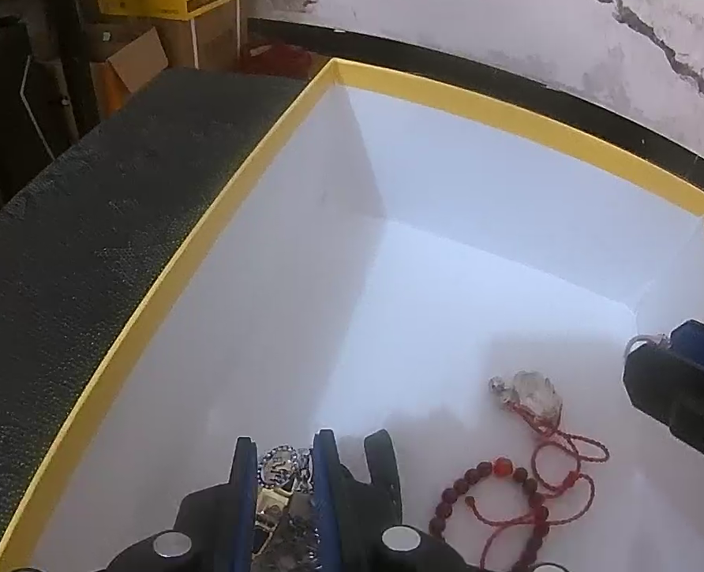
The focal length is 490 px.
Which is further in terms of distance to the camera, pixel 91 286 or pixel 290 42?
pixel 290 42

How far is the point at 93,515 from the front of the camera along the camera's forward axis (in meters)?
0.117

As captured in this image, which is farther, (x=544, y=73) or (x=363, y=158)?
(x=544, y=73)

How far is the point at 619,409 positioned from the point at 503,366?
0.082m

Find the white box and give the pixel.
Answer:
(159, 296)

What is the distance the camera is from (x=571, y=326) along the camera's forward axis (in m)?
0.288

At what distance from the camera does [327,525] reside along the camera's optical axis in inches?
3.24

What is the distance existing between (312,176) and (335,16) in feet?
4.662

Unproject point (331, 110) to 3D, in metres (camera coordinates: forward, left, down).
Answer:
(0.255, 0.009, -0.097)

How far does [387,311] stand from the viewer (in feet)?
0.902

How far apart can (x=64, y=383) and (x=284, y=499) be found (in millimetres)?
143

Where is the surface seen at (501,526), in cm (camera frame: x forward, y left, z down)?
(20.3, -7.5, 11.1)

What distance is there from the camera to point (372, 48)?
1.476m

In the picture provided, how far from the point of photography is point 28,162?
795mm

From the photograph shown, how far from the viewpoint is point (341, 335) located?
26.0cm

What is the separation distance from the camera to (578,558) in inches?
7.68

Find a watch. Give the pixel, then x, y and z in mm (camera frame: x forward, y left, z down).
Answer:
[283,521], at (153, 22, 82)

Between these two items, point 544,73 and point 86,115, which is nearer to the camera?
point 86,115

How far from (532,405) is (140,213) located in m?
0.274
